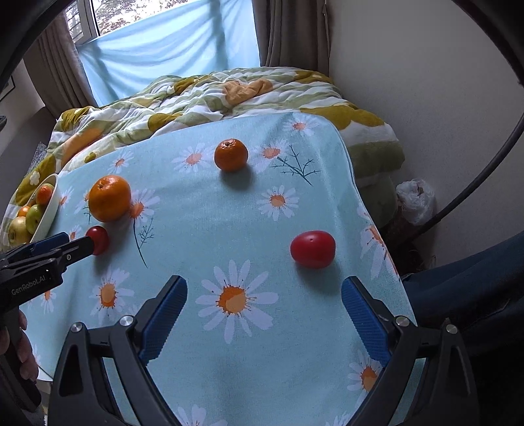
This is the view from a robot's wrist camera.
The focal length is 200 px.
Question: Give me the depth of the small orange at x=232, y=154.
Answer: about 0.198m

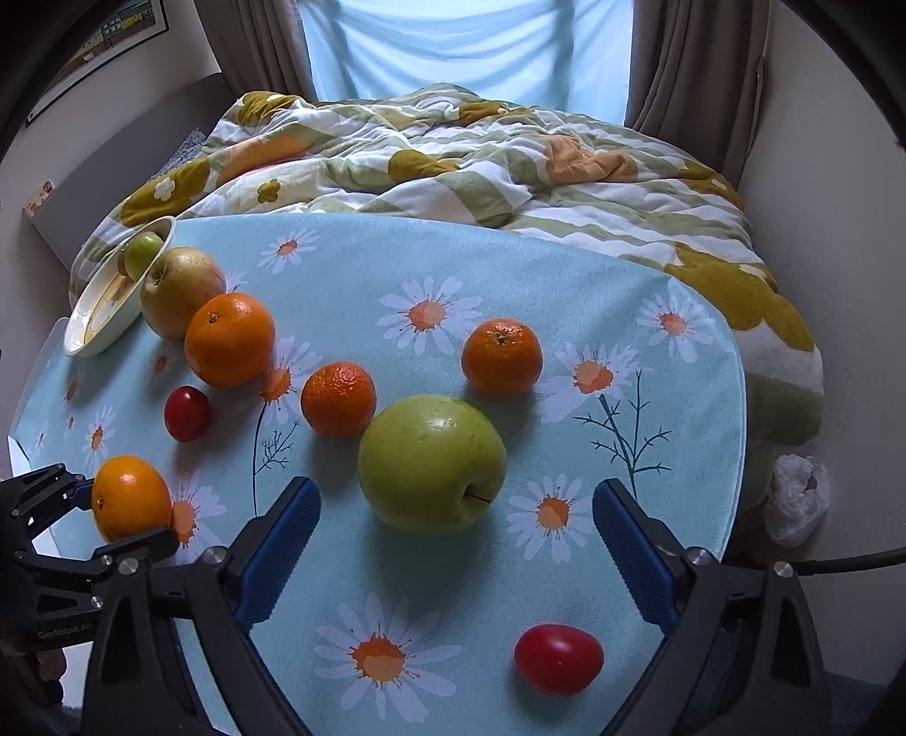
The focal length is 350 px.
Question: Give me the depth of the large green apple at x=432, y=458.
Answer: about 0.107m

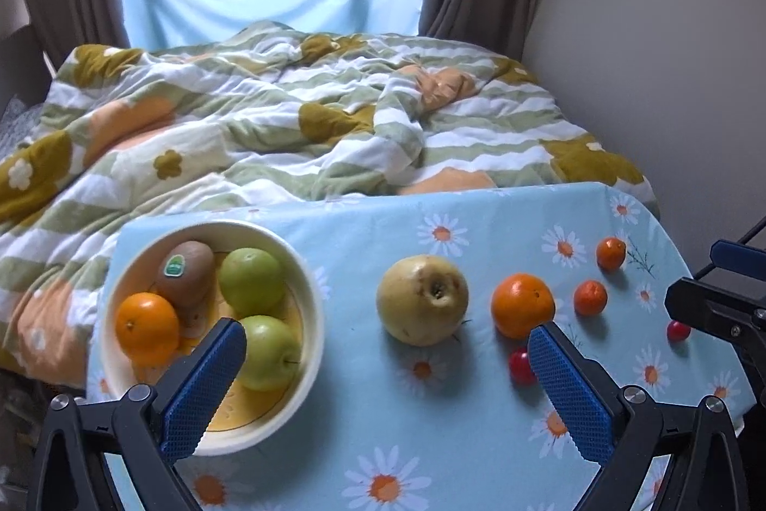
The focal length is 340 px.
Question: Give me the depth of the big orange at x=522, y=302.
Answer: about 0.248m

